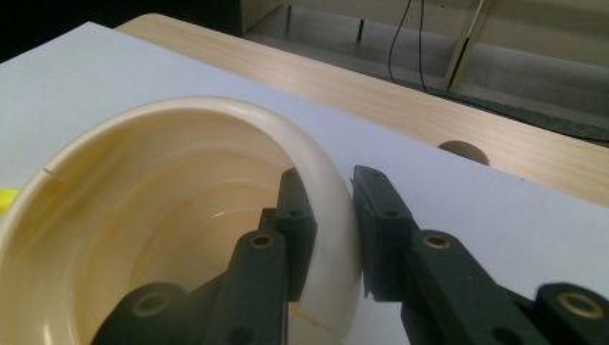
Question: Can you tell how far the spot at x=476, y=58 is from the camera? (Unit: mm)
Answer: Close to 1566 millimetres.

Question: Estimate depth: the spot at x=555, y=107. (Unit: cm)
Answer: Maybe 132.3 centimetres.

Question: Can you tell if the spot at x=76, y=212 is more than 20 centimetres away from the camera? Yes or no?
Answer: No

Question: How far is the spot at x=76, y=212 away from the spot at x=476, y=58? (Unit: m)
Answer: Just about 1.828 metres.

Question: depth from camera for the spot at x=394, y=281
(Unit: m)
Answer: Close to 0.076 metres.

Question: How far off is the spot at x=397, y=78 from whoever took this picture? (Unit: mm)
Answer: I'd estimate 1473 millimetres.

